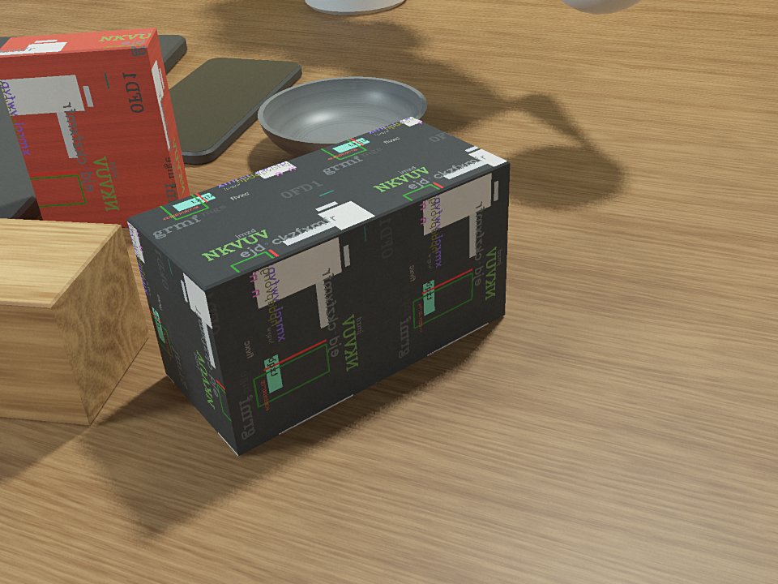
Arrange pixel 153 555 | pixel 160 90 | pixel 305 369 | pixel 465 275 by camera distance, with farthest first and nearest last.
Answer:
pixel 160 90 > pixel 465 275 > pixel 305 369 > pixel 153 555

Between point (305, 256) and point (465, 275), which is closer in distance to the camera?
point (305, 256)

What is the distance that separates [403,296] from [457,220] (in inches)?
1.37

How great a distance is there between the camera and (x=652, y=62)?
603 millimetres

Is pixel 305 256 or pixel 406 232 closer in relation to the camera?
pixel 305 256

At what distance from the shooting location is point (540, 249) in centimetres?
40.9

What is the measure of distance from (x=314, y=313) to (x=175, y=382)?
7.5 centimetres

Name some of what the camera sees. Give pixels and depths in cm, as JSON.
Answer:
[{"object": "bowl", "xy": [336, 111], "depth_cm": 53.7}, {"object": "box", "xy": [94, 123], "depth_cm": 41.3}]

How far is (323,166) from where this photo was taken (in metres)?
0.33

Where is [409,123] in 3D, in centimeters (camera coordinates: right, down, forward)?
(0.9, -7.0, 35.9)

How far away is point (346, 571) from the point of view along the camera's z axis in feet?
0.86

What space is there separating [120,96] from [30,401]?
6.22 inches

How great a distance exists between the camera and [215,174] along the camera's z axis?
492 mm

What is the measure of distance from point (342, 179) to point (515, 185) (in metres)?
0.17

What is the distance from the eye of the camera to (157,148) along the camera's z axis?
0.42m

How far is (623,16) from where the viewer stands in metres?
0.69

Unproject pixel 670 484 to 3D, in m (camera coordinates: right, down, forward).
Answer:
(0.093, 0.064, 0.285)

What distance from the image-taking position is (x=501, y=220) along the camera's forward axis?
1.107 ft
